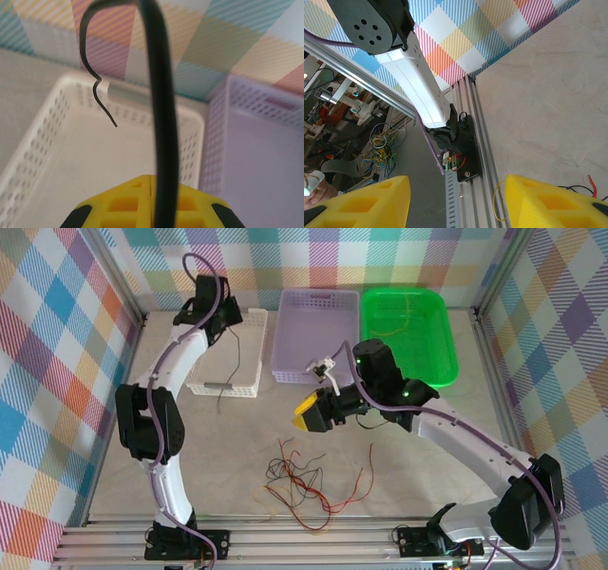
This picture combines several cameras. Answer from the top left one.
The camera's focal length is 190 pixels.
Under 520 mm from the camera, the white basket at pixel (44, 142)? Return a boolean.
true
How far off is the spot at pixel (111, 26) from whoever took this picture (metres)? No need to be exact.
0.28 m
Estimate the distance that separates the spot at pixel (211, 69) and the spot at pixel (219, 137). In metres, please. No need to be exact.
0.12 m
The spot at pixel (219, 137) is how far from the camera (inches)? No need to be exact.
11 in
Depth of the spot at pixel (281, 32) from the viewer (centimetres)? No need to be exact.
24 cm
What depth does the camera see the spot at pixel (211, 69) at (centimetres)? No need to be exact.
32 cm
